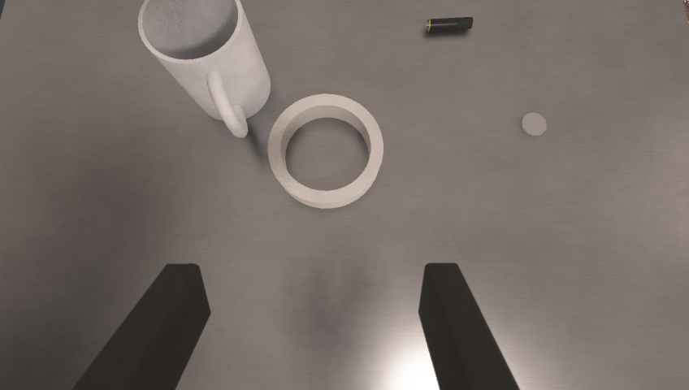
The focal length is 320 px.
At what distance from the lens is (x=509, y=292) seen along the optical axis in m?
0.270

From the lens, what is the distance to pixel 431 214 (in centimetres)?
28.3

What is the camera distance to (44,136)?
0.970 ft

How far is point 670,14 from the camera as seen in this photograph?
12.90 inches

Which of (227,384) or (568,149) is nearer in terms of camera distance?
(227,384)

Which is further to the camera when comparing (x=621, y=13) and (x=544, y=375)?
(x=621, y=13)

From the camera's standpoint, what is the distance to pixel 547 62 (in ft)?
1.034

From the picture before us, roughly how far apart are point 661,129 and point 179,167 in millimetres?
447

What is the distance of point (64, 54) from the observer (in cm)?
31.4

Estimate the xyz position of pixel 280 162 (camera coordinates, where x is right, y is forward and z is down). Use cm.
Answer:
(-5.3, 26.7, -2.7)

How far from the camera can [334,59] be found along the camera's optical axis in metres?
0.314

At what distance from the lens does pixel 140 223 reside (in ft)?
0.917

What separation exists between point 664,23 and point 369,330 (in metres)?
0.419

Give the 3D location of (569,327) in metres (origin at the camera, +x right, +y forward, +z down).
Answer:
(0.184, 0.264, 0.109)

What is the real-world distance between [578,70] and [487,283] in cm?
22.7

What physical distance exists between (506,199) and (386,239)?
113mm

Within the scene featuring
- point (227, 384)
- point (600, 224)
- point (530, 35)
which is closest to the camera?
point (227, 384)

